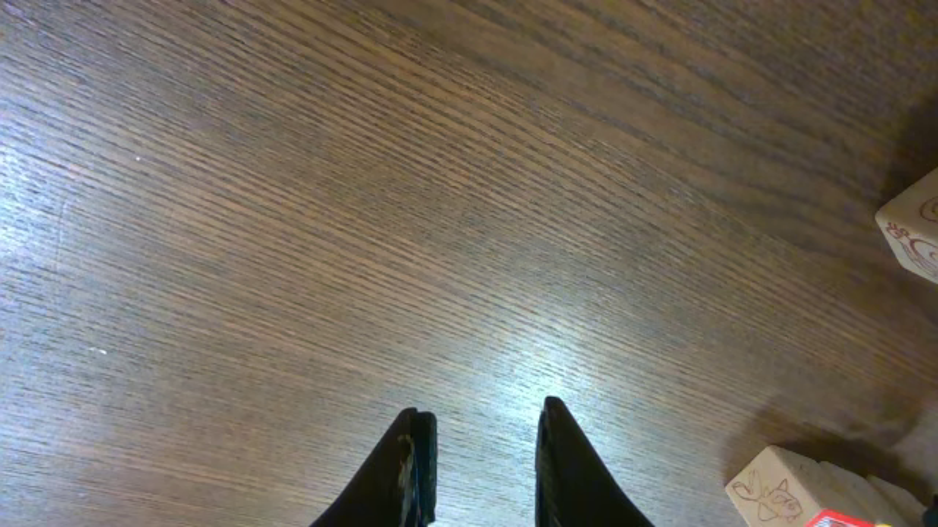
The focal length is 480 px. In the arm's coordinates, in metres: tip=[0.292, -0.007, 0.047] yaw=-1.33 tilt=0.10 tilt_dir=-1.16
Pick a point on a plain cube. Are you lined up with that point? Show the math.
Plain cube: pixel (906, 218)
Where the gripper would land: (447, 291)
Offset right in the image ≈ 0.140 m
Offset up in the image ≈ 0.024 m
Image right, in the arm's axes = (cos(yaw), sin(yaw)) = (cos(-1.33), sin(-1.33)) = (0.238, -0.971)
Image up, in the arm's axes = (-sin(yaw), cos(yaw)) = (0.971, 0.238)
Move = offset right · image right + offset up · image up = 0.140 · (0.238, -0.971) + 0.024 · (0.971, 0.238) = (0.057, -0.130) m
New position = tip + move = (0.292, -0.007) + (0.057, -0.130) = (0.349, -0.137) m
Length of the move = √(0.057² + (-0.130)²) = 0.142 m
Lined up (within 0.02 m)? 0.142 ≥ 0.02, so no
